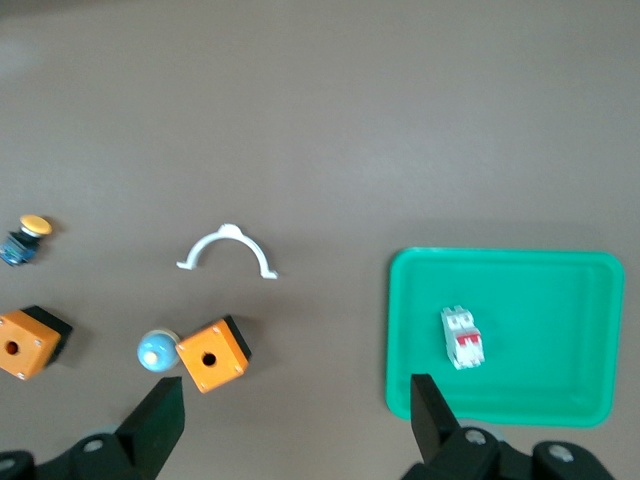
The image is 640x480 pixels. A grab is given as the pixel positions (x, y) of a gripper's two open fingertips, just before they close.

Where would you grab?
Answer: [[230, 242], [231, 217]]

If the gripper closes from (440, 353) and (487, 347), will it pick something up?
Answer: Yes

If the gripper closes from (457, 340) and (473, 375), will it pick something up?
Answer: No

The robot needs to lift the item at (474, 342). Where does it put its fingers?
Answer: [[434, 345], [489, 331]]

